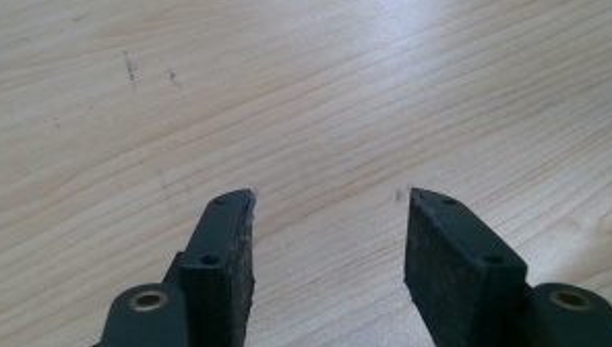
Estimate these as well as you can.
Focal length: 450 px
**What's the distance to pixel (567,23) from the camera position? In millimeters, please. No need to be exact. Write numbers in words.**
two hundred thirty-nine millimetres

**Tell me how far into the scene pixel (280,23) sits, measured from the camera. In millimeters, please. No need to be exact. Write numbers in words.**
two hundred sixty-two millimetres

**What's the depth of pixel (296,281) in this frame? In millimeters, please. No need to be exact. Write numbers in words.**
one hundred fifty-nine millimetres

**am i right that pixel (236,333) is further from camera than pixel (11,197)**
no

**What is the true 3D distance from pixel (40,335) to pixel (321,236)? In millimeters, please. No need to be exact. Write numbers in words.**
one hundred eight millimetres

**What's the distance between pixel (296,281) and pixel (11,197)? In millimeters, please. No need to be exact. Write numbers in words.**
one hundred thirty-eight millimetres

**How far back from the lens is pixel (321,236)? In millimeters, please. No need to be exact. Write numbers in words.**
one hundred seventy millimetres

